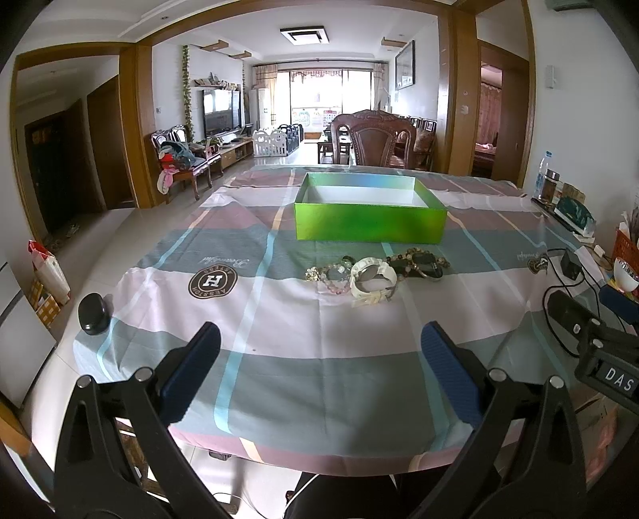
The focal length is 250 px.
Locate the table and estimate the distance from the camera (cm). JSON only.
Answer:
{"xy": [279, 379], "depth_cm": 22.2}

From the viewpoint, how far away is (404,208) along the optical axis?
395 mm

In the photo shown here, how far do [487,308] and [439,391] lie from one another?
162 millimetres

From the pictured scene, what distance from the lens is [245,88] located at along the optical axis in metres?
4.729

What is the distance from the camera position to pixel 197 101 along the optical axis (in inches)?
126.38

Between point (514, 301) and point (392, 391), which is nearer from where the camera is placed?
point (392, 391)

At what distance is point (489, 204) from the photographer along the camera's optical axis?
62.7cm

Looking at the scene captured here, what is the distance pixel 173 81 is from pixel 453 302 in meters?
4.197

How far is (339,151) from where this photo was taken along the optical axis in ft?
3.861

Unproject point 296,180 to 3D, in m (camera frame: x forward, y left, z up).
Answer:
(0.750, 0.074, 0.231)

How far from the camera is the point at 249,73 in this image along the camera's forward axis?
15.374 feet

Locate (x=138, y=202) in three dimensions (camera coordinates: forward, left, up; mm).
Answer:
(2656, 2493, 699)

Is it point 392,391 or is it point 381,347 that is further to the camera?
point 381,347

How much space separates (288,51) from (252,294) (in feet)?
19.587

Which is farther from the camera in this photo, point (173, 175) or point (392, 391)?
point (173, 175)

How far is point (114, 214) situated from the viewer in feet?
8.666

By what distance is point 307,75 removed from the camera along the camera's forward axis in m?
4.825

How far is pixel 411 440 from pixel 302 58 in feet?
21.234
